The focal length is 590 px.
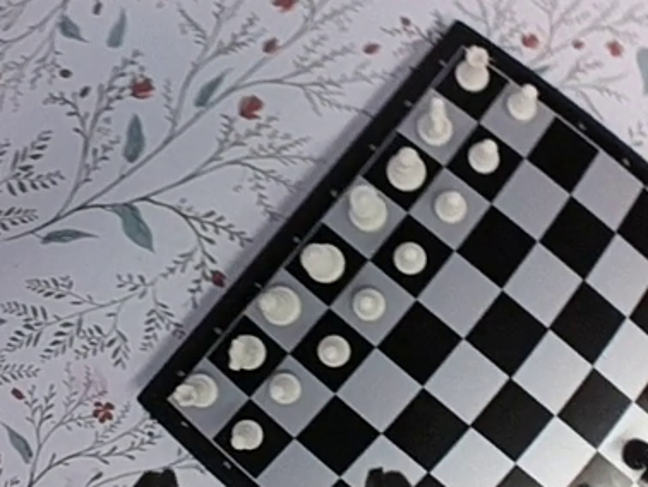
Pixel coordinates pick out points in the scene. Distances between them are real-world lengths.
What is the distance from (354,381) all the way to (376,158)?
0.382ft

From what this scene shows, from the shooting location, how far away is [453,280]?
0.29m

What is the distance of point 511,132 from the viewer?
0.30 metres

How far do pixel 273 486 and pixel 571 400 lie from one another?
0.16 metres

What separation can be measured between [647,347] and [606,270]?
0.05 metres

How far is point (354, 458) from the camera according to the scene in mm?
288

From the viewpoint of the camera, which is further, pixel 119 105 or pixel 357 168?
pixel 119 105

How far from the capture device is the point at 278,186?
1.079 feet

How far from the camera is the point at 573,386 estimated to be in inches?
11.00

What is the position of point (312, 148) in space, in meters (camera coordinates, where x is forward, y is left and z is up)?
(0.330, 0.006, 0.054)

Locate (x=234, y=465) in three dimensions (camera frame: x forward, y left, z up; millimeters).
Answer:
(294, 46, -119)

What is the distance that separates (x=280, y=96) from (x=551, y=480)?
0.861 feet

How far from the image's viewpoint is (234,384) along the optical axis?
11.79 inches

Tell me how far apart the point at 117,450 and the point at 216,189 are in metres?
0.17

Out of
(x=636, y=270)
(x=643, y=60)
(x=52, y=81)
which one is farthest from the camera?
(x=52, y=81)

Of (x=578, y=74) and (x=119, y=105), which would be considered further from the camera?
(x=119, y=105)

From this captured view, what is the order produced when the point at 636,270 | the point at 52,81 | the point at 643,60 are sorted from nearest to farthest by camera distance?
the point at 636,270, the point at 643,60, the point at 52,81

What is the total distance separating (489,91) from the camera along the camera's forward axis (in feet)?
1.00

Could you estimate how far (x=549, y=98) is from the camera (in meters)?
0.30

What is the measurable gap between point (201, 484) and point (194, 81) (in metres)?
0.24

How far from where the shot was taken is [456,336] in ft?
0.95

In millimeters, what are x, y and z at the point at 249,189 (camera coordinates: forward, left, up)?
(331, 42, 31)
